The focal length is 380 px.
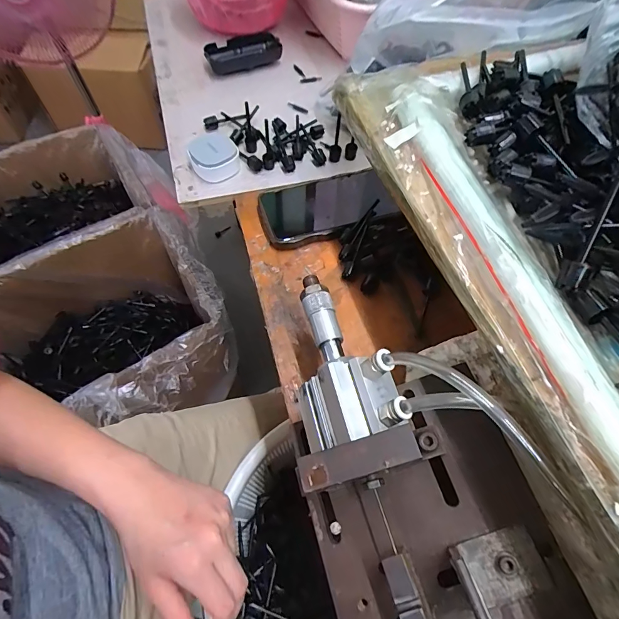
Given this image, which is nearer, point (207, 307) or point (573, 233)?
point (573, 233)

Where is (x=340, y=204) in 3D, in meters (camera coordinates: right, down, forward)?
(0.047, -0.158, 0.572)

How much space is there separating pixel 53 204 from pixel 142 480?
84.3 centimetres

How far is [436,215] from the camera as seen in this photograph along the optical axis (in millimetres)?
255

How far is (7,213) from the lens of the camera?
914mm

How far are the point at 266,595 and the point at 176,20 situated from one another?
0.811 metres

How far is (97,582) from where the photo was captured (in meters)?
0.318

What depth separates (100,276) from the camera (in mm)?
800

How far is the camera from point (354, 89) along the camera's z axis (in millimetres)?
317

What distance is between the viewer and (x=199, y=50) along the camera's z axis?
22.10 inches

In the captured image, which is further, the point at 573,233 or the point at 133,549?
the point at 133,549

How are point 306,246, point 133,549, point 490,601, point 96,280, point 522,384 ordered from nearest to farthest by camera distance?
point 522,384
point 490,601
point 133,549
point 306,246
point 96,280

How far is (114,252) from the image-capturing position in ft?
2.519

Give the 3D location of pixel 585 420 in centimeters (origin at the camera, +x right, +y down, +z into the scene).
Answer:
(13.2, 5.3, 18.1)

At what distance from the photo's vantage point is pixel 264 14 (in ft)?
1.860

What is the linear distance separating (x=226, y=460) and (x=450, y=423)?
0.272 meters

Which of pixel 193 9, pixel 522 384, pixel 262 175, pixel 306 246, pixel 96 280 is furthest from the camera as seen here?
pixel 96 280

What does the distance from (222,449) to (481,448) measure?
30.2 cm

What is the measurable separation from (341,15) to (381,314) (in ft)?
1.419

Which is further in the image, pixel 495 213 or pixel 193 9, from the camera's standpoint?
pixel 193 9

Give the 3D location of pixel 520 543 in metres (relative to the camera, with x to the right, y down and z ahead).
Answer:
(0.130, 0.144, 0.233)

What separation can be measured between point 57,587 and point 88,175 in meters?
0.940

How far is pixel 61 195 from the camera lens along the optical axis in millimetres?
918
